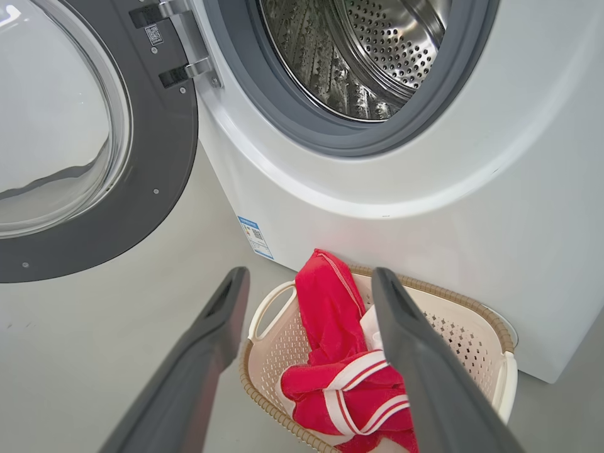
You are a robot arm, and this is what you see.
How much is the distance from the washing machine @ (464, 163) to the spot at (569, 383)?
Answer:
35.6 centimetres.
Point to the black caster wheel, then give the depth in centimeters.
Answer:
This image doesn't seem to have a black caster wheel in it.
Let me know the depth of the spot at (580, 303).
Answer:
29.4 centimetres.
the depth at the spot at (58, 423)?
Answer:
54.3 centimetres.
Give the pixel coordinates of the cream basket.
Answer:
(464, 333)
